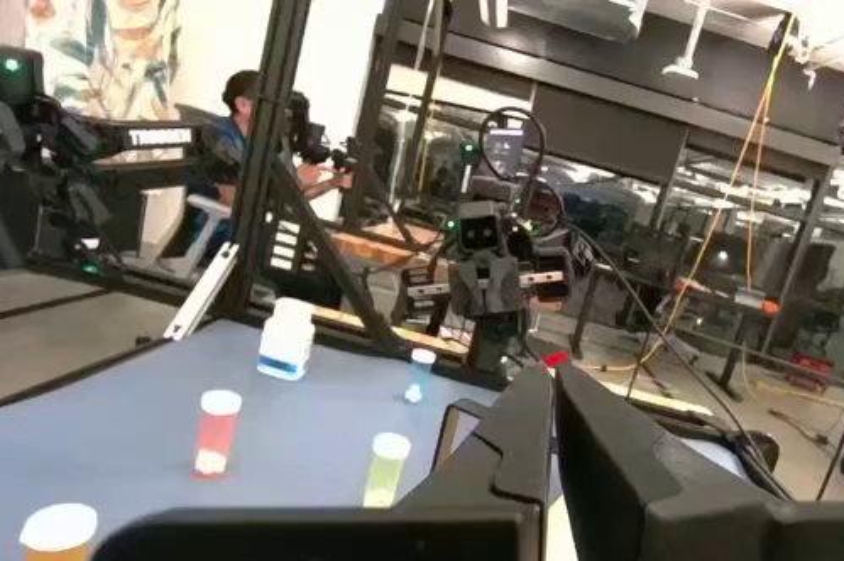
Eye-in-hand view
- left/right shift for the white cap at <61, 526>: Left: 213 mm.
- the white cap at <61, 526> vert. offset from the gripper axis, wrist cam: Down: 126 mm.
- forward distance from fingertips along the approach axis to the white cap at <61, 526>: 102 mm.
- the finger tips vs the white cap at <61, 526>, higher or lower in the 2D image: Higher.
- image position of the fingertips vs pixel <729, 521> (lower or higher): Higher.
